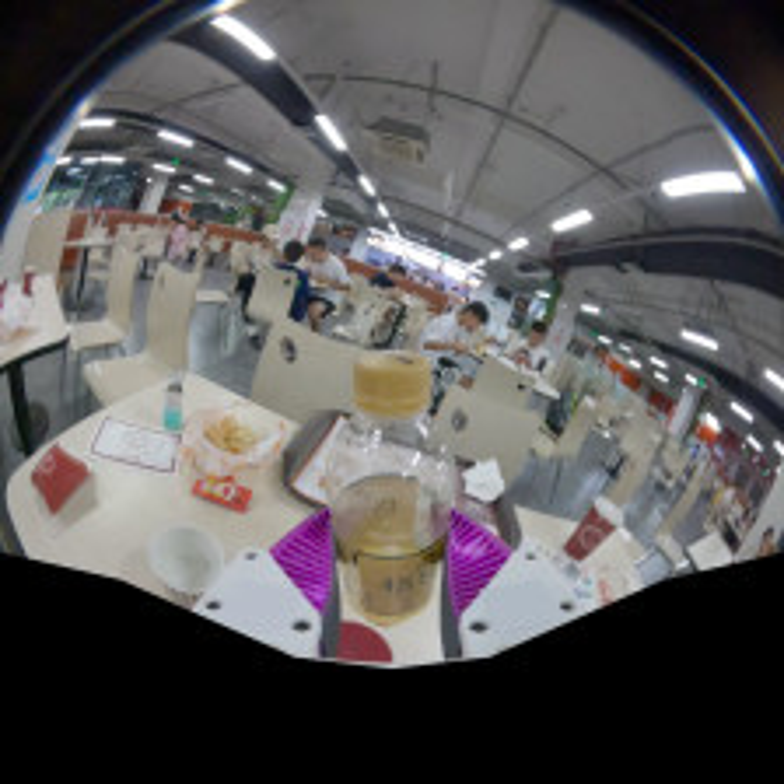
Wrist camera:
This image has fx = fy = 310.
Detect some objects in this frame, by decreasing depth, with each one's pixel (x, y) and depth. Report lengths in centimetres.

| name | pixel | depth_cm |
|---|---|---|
| beige chair | [274, 292] | 198.4 |
| beige chair | [568, 442] | 178.2 |
| beige chair | [495, 383] | 173.6 |
| beige chair | [173, 292] | 92.3 |
| beige chair | [477, 428] | 84.2 |
| beige chair | [299, 372] | 80.5 |
| crumpled white napkin | [484, 481] | 59.3 |
| red paper cup | [603, 519] | 43.4 |
| french fries | [229, 435] | 41.3 |
| small teal bottle | [173, 400] | 38.8 |
| red sauce packet | [218, 491] | 34.4 |
| white cup | [183, 558] | 21.6 |

